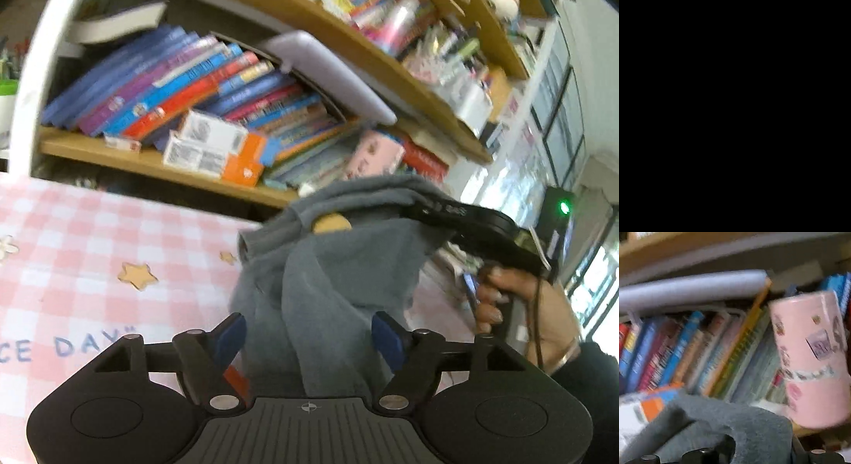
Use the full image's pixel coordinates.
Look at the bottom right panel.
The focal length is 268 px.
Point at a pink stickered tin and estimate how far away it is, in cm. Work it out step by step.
Location: (813, 363)
Edges: (780, 367), (846, 355)
Size in the image = √((846 - 780)² + (367 - 355)²) = 67 px
Real size ≈ 8.3 cm
Distance = focal length · real size / size in the image = 268 · 8.3 / 67 = 33.2 cm
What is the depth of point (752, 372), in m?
0.399
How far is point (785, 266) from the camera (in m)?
0.434
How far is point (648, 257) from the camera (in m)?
0.336
